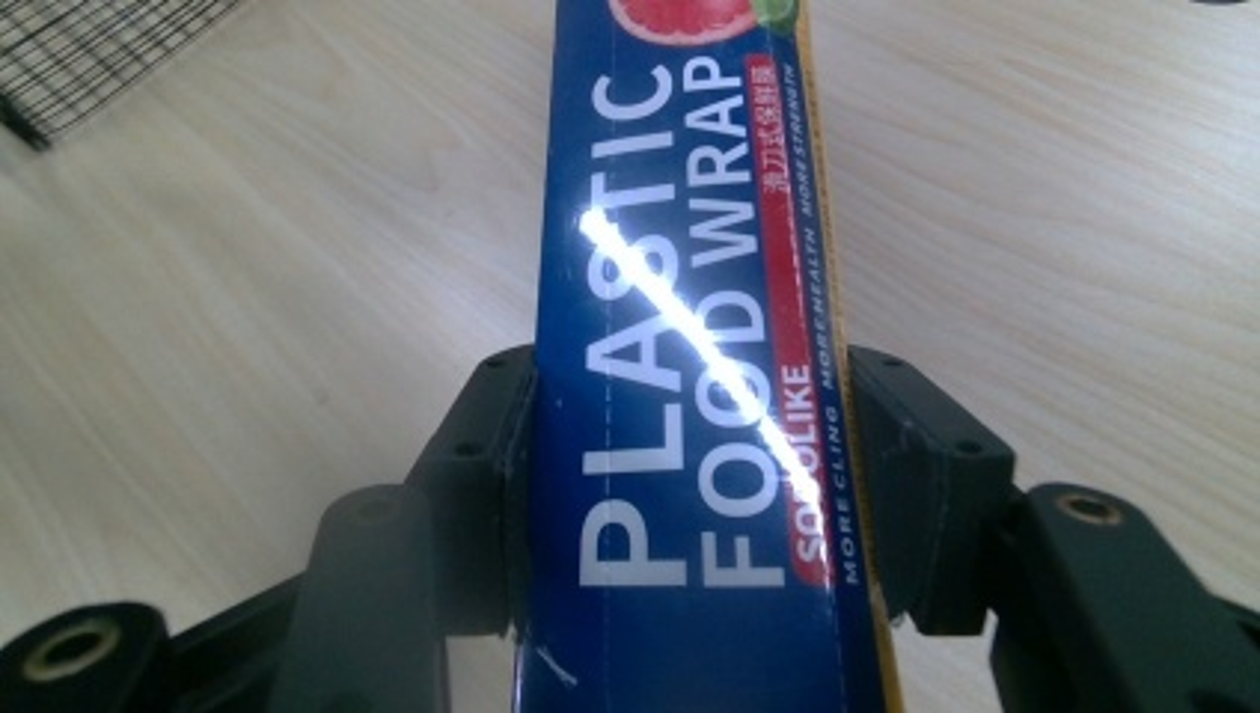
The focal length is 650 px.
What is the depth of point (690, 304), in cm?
8.1
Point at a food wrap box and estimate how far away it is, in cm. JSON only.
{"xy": [702, 613], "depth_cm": 6.7}
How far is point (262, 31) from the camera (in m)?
0.315
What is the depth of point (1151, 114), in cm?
23.4
